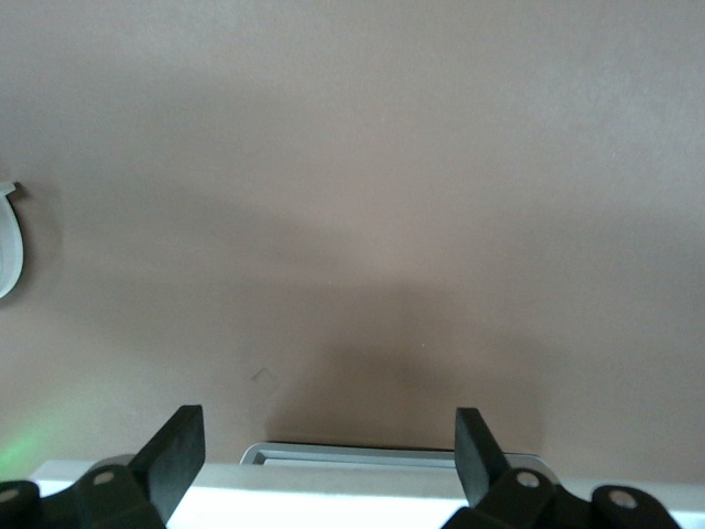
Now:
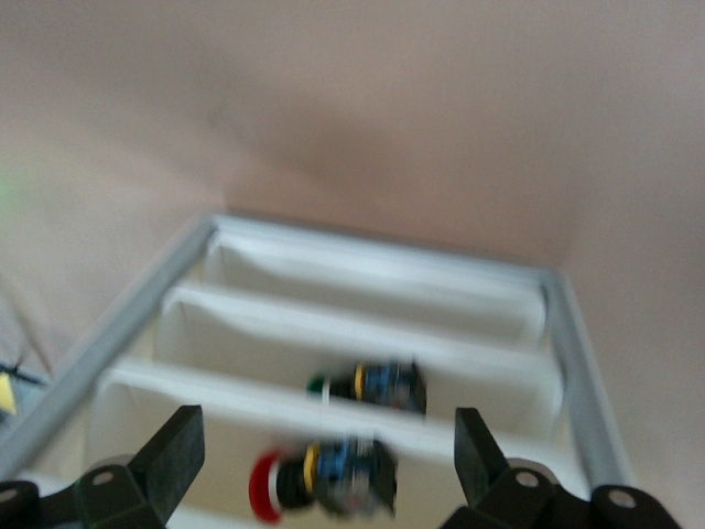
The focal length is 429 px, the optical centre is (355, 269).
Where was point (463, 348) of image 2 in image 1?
out of view
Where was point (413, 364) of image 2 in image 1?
out of view
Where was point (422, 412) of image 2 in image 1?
out of view
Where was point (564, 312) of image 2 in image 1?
hidden
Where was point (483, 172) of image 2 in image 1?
[463, 393]
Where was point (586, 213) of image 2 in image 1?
[547, 413]
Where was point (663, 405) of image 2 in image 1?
out of view
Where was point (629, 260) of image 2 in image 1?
[592, 443]
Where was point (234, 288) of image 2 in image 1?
hidden
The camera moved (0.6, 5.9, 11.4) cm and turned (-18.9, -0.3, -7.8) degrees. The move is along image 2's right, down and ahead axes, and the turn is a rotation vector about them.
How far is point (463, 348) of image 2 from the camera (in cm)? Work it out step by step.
Match in image 1: out of view, so can't triangulate
Depth ≈ 26.7 cm
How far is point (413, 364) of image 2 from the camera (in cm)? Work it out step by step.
Match in image 1: out of view, so can't triangulate
Depth ≈ 28.1 cm
